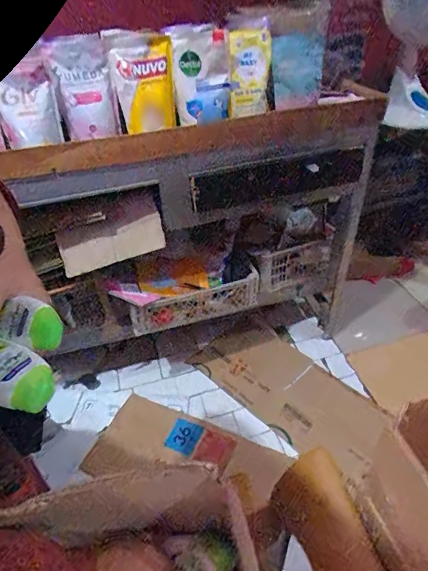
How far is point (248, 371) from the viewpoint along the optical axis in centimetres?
136.3

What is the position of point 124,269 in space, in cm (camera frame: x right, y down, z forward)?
(-25.0, -4.4, 111.0)

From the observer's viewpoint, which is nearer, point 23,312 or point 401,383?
point 23,312

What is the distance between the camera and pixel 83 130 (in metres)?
0.845

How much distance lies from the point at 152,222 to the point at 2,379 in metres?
0.692

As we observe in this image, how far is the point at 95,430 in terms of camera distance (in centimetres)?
122.7

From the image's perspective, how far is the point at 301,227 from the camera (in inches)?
49.51

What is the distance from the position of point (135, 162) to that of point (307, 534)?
30.13 inches

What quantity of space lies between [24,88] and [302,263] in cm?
89.1

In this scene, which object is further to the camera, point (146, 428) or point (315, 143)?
point (146, 428)

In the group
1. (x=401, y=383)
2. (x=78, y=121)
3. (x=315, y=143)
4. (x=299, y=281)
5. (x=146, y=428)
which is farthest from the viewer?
(x=401, y=383)

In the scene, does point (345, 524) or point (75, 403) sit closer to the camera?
point (345, 524)

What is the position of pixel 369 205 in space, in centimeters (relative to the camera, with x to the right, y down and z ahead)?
(41.9, -21.5, 107.3)

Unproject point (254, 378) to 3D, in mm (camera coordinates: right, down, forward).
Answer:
(136, 314, 1347)

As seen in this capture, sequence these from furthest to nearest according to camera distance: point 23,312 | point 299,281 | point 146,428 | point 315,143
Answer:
point 299,281 → point 146,428 → point 315,143 → point 23,312

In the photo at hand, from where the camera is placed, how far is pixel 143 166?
2.963 feet

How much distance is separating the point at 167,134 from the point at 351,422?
0.941 meters

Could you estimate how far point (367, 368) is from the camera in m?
1.814

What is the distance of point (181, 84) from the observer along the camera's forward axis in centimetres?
85.4

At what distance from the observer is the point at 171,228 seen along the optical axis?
3.212ft

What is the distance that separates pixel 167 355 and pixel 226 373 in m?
0.221

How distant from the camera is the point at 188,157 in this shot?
913 millimetres

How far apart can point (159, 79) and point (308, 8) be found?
56.0 centimetres
